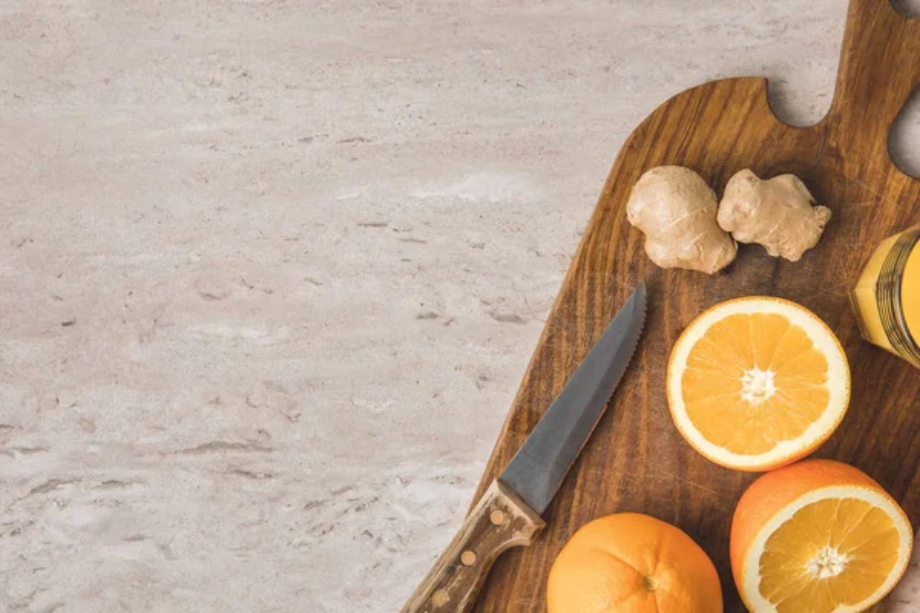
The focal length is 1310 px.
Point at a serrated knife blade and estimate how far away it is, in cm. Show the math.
Pixel: (575, 411)
Opposite edges: (523, 500), (643, 282)
Apparent size = √((643 − 523)² + (500 − 282)²) = 249 px
True size ≈ 11.5 cm
Distance from the camera = focal length × true size ÷ apparent size = 1310 × 11.5 ÷ 249 = 60.5 cm
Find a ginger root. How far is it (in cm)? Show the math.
Pixel: (773, 213)
Opposite edges: (722, 196), (822, 232)
Apparent size = √((822 − 722)² + (232 − 196)²) = 106 px
True size ≈ 4.8 cm
Distance from the camera = focal length × true size ÷ apparent size = 1310 × 4.8 ÷ 106 = 59.3 cm
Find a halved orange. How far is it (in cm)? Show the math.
Pixel: (758, 383)
Opposite edges: (667, 396), (848, 370)
Apparent size = √((848 − 667)² + (396 − 370)²) = 183 px
True size ≈ 8.0 cm
Distance from the camera = focal length × true size ÷ apparent size = 1310 × 8.0 ÷ 183 = 57.3 cm
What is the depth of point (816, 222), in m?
0.594
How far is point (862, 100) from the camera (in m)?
0.610
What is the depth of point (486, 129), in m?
0.644
